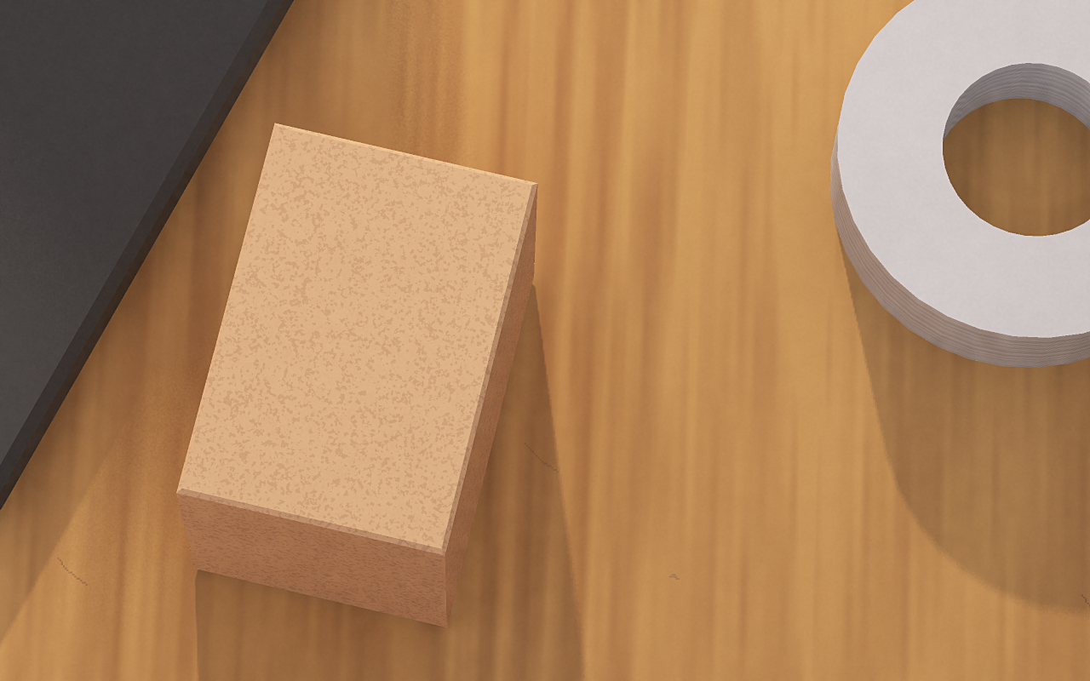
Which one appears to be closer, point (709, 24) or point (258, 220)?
point (258, 220)

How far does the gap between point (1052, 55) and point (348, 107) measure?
12.6cm

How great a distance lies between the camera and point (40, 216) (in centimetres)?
85.5

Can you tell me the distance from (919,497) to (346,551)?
109mm

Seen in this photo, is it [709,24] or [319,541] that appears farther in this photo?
[709,24]

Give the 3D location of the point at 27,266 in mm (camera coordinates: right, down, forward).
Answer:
(-90, -13, 853)

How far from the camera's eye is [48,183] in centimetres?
85.7

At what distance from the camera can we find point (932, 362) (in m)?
0.863

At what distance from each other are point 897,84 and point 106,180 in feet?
0.460

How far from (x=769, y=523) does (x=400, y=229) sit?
92 millimetres

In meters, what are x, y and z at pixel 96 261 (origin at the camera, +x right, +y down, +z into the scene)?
(-0.078, -0.014, 0.853)

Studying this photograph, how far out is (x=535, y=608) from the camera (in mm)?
849

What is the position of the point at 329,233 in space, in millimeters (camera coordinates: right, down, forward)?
(-36, -18, 810)

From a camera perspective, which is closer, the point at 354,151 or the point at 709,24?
the point at 354,151

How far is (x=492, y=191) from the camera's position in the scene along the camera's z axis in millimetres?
813

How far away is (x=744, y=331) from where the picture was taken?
2.834ft

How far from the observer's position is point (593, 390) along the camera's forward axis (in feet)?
2.823

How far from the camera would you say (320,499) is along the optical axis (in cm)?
79.8

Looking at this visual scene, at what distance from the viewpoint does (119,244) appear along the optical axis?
0.854m

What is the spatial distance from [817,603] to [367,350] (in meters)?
0.100

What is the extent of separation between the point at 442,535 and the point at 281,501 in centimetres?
2.7
